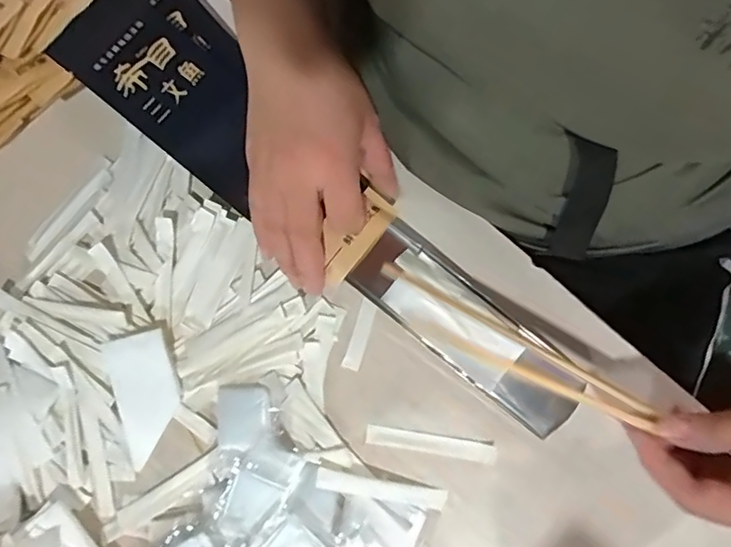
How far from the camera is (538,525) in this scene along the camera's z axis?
365 millimetres

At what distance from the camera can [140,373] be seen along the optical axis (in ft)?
1.260

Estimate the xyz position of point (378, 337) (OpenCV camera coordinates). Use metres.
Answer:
(0.010, 0.048, 0.392)

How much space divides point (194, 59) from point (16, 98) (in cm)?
14.7

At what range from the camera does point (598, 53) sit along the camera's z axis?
0.231 m

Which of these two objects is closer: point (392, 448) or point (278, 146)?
point (278, 146)

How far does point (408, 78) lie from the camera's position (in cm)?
34.8

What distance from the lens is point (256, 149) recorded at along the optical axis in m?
0.333

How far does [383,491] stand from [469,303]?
14.3cm

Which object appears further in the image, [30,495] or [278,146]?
[30,495]

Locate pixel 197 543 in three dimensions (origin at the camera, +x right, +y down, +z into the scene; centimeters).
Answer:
(-11.2, 18.0, 35.3)

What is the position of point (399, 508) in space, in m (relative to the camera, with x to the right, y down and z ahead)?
(0.024, 0.162, 0.365)

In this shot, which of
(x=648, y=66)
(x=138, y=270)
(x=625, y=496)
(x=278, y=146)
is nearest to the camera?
(x=648, y=66)

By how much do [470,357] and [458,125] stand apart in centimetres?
15.8

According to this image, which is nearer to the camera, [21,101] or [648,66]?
[648,66]

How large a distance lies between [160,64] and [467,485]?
369 mm

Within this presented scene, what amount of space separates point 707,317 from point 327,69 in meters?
0.390

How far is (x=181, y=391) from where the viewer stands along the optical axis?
1.278 ft

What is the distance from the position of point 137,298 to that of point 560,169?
1.024 ft

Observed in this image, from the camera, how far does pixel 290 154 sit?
0.323m

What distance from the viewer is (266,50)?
0.316 meters

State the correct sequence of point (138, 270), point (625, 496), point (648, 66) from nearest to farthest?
point (648, 66)
point (625, 496)
point (138, 270)

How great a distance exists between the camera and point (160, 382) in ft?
1.266
